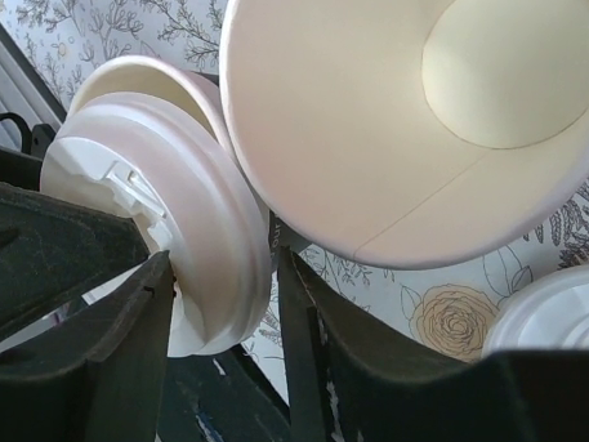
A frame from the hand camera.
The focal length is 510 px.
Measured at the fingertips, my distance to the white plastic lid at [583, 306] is 0.127 metres.
